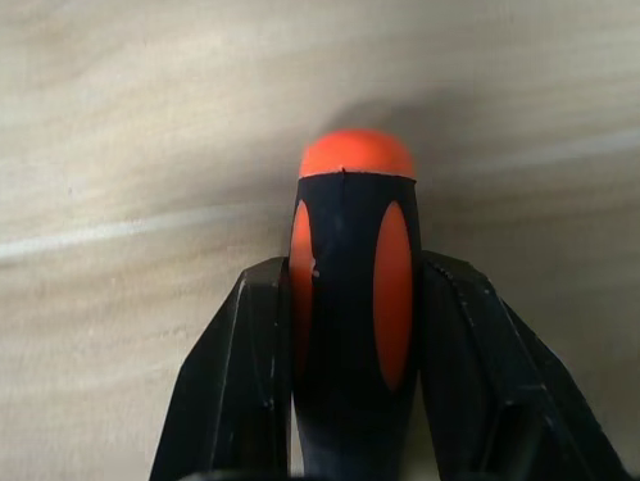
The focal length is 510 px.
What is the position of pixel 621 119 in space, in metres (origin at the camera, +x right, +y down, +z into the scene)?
(0.068, -0.027, 0.113)

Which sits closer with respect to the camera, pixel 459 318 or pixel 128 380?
pixel 459 318

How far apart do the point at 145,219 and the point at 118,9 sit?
0.183 feet

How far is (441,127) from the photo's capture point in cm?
11.2

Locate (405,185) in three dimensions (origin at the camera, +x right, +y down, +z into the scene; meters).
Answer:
(0.016, -0.011, 0.097)

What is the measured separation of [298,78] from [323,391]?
0.232 feet

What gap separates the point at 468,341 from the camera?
0.239ft

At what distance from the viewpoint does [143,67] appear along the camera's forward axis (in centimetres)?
12.1

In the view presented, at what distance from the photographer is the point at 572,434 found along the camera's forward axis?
65 mm

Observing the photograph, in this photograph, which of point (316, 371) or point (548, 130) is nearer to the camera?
point (316, 371)

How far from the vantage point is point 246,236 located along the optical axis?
0.365 ft

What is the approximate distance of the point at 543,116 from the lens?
113mm

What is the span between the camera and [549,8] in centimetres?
11.7

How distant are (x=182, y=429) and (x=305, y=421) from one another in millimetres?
32

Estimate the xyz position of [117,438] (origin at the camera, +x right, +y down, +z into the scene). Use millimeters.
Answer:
(-45, 44, 111)

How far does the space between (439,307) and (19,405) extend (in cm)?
9.7

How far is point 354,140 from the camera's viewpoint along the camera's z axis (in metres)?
0.099

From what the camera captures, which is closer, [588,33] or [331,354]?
[331,354]

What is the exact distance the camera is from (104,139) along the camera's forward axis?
119 millimetres

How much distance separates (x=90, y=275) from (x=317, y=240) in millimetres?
59

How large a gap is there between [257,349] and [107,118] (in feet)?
0.259
